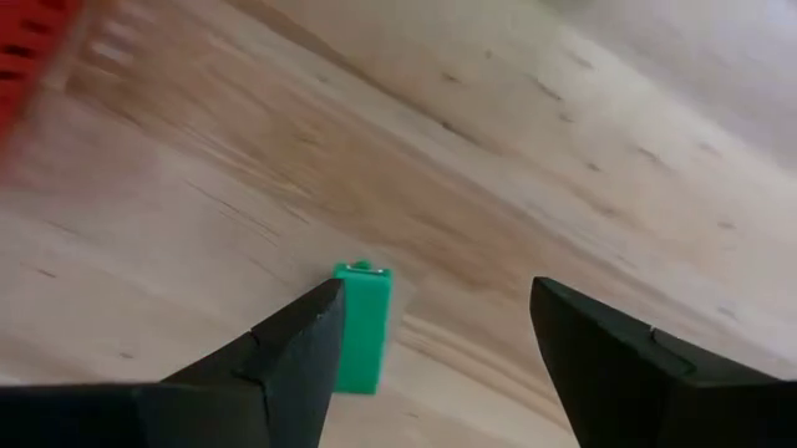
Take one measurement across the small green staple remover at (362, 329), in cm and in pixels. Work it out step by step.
True size ≈ 4.1 cm
Endpoints: (362, 260), (362, 393)
Apparent size = 393 - 260 = 133 px
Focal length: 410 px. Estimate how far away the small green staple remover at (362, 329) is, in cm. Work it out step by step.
Depth = focal length * true size / apparent size = 410 * 4.1 / 133 = 12.6 cm
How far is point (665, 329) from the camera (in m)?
0.153
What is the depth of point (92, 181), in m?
0.118
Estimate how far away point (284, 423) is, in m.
0.066
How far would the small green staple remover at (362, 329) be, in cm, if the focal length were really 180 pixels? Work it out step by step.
Depth = focal length * true size / apparent size = 180 * 4.1 / 133 = 5.5 cm
